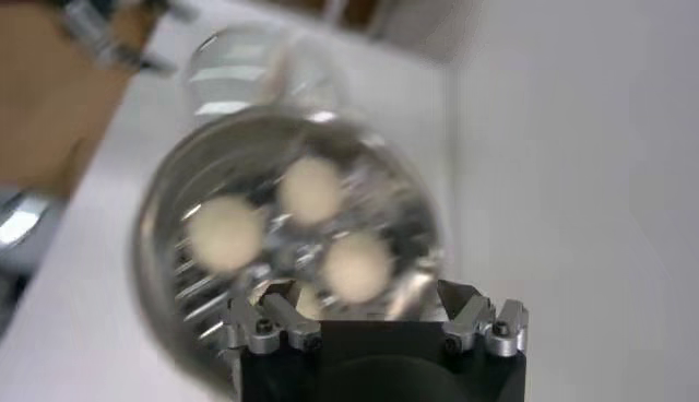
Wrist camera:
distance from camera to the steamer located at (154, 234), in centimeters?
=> ~34.7 cm.
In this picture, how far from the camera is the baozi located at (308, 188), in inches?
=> ~15.5 in.
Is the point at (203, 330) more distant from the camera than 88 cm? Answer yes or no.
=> No.
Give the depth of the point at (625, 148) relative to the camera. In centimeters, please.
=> ~37.1 cm.
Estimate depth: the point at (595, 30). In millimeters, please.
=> ~445 mm.
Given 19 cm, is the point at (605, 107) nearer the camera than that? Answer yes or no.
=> No.
